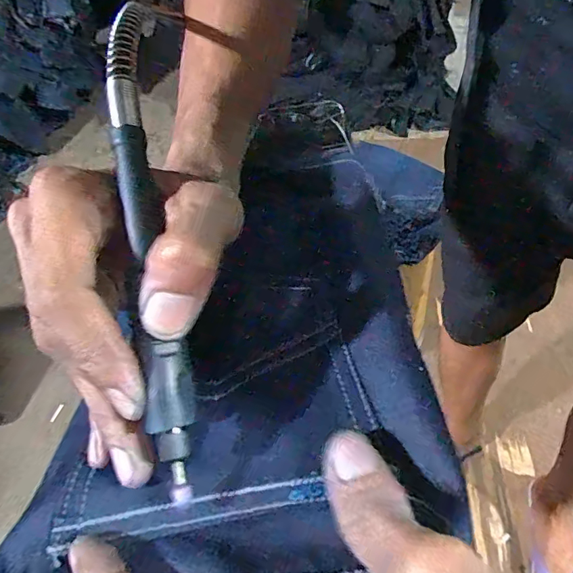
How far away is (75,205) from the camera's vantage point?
0.575 feet

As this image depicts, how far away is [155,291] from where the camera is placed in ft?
0.547

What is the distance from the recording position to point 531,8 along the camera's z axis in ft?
1.213

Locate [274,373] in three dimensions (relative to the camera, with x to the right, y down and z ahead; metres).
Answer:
(-0.005, 0.039, 0.214)

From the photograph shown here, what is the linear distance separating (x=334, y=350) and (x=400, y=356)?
0.097 feet

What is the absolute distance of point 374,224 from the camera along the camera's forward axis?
28.5cm

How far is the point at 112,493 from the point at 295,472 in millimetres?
71

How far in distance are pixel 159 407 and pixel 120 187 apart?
0.086 m

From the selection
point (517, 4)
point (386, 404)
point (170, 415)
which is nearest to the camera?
point (170, 415)

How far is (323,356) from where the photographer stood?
213 mm

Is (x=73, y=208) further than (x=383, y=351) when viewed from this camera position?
No

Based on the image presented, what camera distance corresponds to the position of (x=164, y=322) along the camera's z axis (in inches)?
6.67

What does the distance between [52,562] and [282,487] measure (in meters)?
0.087

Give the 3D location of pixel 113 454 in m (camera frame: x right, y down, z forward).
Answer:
(-0.065, 0.064, 0.187)

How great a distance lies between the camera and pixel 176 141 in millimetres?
257

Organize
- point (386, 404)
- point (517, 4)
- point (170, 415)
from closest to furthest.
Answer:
point (170, 415) < point (386, 404) < point (517, 4)

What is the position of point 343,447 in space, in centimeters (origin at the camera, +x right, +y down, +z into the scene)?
(2.1, 5.9, 17.4)

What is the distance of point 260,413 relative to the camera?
0.203 meters

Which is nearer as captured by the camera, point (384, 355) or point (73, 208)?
point (73, 208)

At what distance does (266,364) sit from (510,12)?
0.386m

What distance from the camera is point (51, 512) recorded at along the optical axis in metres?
0.194

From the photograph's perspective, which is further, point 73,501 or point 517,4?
point 517,4
